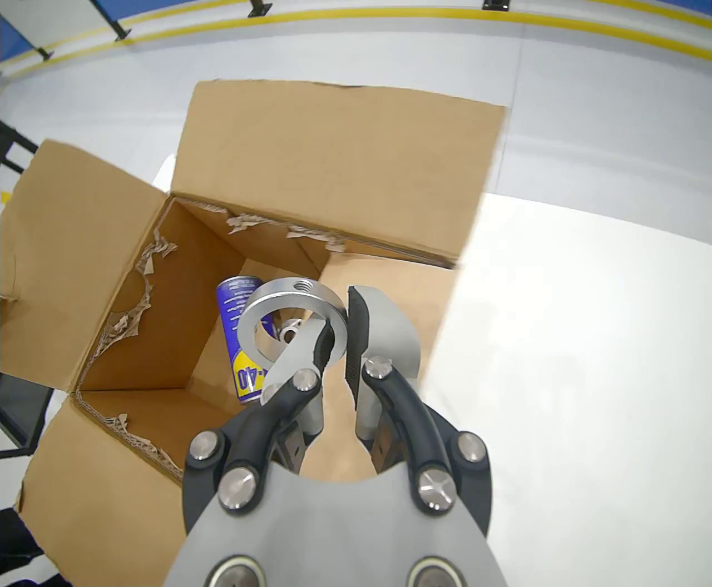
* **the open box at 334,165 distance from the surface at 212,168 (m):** 0.134
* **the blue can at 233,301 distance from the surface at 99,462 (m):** 0.195
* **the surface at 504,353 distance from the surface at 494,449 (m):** 0.112
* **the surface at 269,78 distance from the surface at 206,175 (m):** 1.709
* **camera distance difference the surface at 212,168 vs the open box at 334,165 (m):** 0.036
